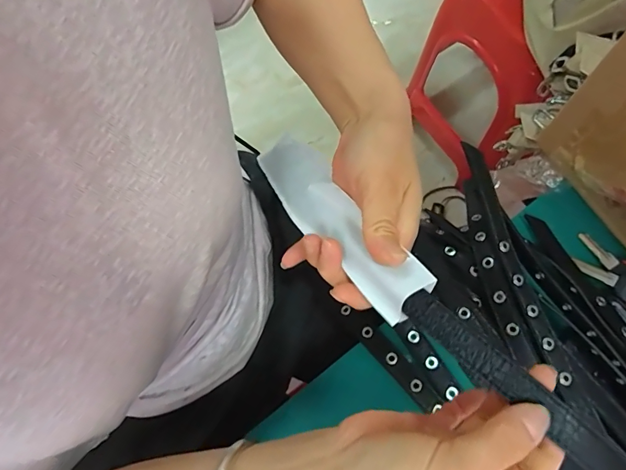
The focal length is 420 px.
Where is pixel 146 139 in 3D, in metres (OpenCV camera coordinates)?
(-0.088, -0.051, 0.231)

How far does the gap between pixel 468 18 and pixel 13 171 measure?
32.92 inches

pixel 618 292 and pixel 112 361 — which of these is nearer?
pixel 112 361

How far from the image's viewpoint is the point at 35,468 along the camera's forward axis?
0.867 ft

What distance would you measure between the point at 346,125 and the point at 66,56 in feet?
0.549

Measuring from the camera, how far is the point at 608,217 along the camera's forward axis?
37.2 centimetres

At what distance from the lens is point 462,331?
0.228 metres

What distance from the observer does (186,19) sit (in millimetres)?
251

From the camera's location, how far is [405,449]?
0.663ft

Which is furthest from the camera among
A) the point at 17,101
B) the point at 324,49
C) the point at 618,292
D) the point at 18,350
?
the point at 618,292

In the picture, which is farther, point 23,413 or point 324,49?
point 324,49

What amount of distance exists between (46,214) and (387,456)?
20.0cm

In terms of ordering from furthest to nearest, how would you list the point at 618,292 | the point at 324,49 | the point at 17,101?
1. the point at 618,292
2. the point at 324,49
3. the point at 17,101

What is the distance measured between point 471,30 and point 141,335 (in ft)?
2.692

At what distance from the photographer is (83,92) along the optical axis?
201 millimetres

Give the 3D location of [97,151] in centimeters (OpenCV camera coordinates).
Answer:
(-10.4, -4.1, 21.4)

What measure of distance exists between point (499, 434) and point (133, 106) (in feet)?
0.803

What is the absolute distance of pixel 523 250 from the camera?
355 mm

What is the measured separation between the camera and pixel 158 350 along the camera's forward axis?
0.283 meters

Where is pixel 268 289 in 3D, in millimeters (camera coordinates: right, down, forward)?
(-48, 60, 467)

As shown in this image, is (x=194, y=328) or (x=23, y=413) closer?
(x=23, y=413)

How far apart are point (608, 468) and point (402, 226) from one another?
0.887ft

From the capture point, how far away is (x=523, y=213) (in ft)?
1.283
